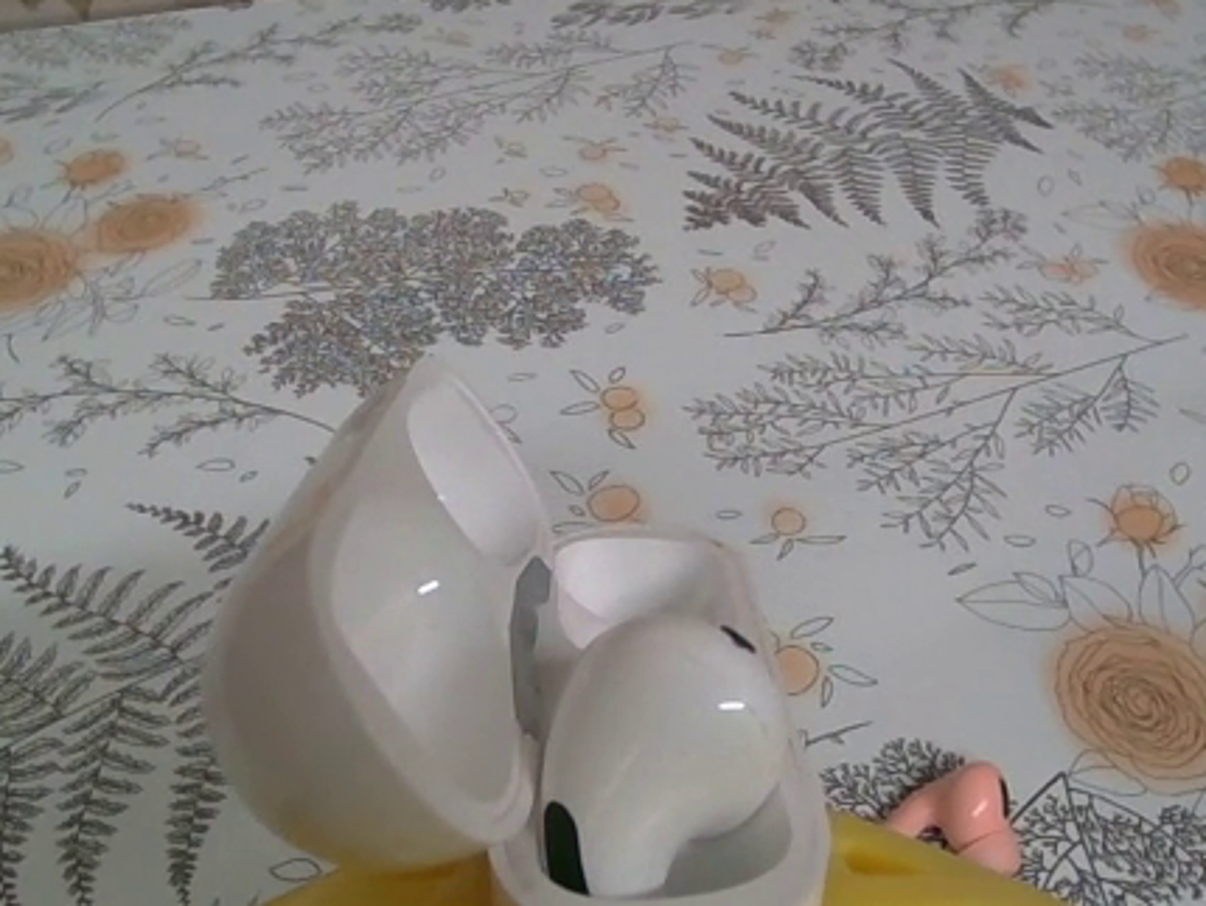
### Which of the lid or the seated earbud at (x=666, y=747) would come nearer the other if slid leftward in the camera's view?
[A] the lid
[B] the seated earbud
B

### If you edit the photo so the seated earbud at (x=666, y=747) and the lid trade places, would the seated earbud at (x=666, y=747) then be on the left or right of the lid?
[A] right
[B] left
B

